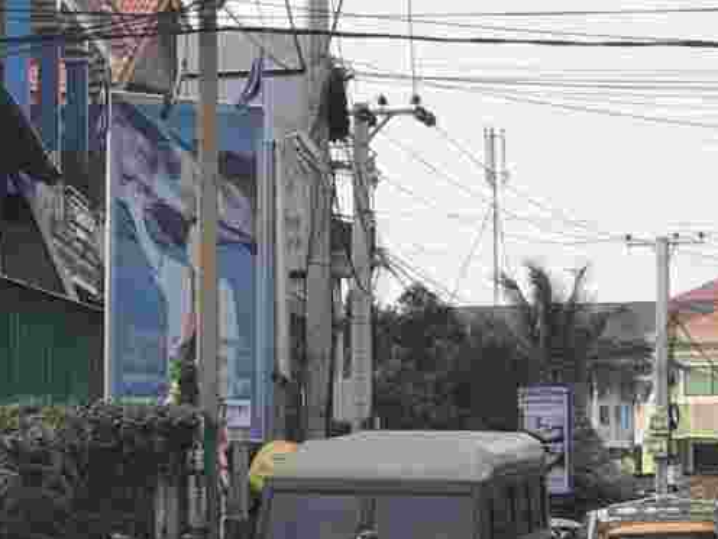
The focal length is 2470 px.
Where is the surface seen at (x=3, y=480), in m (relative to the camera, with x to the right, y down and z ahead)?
(-3.22, 1.91, 22.25)

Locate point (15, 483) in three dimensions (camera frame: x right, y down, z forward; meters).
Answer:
(-3.13, 1.94, 22.36)

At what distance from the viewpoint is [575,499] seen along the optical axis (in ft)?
210

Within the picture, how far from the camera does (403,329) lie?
63176mm

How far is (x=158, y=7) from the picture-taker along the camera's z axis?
48988 mm

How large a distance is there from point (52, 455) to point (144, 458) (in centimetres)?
175

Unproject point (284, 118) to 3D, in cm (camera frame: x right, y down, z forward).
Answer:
(-175, -354, 5821)

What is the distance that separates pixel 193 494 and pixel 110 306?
12.8ft

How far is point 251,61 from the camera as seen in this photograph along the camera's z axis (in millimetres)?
57100

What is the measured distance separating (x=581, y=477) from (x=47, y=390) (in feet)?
109

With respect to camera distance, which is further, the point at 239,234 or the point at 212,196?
the point at 239,234

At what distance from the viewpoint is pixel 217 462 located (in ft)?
91.3

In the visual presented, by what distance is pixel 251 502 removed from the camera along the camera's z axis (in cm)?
3370

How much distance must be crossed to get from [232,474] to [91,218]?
12862 millimetres

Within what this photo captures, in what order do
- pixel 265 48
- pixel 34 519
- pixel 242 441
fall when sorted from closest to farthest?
1. pixel 34 519
2. pixel 242 441
3. pixel 265 48

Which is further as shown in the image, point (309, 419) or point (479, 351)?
point (479, 351)

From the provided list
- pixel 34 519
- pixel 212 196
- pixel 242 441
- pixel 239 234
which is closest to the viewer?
pixel 34 519

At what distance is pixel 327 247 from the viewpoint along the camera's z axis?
39.7 m

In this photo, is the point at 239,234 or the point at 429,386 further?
the point at 429,386

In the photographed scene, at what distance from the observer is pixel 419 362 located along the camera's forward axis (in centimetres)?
6300

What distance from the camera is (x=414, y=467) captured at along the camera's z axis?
23735mm

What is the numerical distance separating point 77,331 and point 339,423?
17.4m

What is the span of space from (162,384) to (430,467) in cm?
1071
